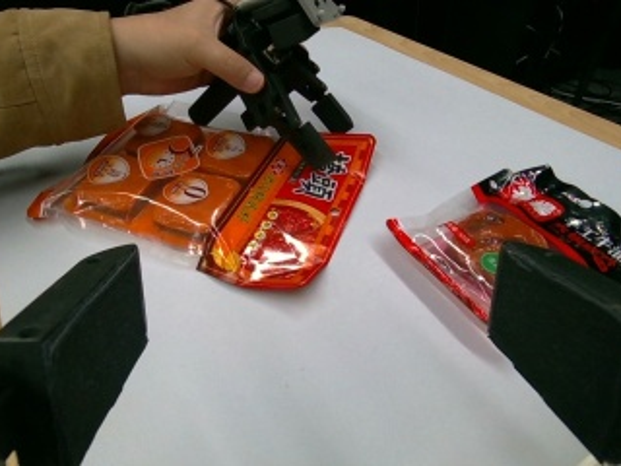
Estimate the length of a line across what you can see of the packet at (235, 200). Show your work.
True size ≈ 24.7 cm
Edges: (65, 178), (348, 216)
Size in pixels = √((348 − 65)² + (216 − 178)²) = 286 px
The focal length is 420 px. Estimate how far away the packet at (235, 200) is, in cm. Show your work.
Distance from the camera = focal length × true size ÷ size in pixels = 420 × 24.7 ÷ 286 = 36.3 cm
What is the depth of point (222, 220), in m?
0.322
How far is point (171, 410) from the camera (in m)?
0.237
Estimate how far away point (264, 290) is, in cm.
29.2
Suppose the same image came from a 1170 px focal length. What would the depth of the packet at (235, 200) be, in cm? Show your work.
Distance from the camera = focal length × true size ÷ size in pixels = 1170 × 24.7 ÷ 286 = 101.0 cm
